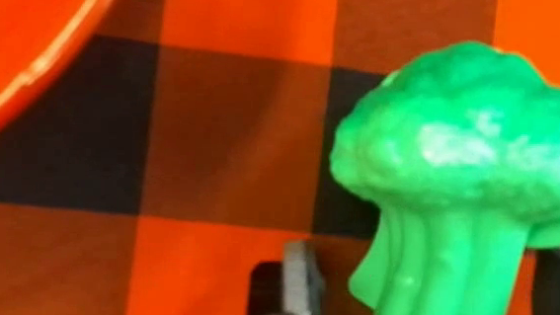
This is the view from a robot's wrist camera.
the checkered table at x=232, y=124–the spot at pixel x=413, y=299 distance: 6.6cm
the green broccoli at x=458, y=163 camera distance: 12.1cm
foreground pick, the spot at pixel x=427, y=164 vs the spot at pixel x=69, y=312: the spot at pixel x=427, y=164
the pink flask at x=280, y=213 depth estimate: not visible
